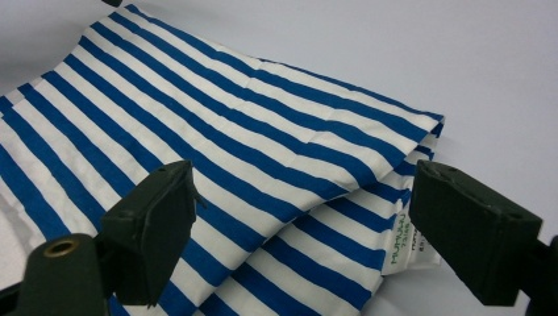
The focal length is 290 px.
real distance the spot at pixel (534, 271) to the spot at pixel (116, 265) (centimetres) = 9.0
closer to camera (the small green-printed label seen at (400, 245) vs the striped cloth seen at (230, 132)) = small green-printed label
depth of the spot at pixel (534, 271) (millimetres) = 59
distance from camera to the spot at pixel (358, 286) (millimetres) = 123
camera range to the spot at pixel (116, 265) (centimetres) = 6.3
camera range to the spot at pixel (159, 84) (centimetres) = 20.8
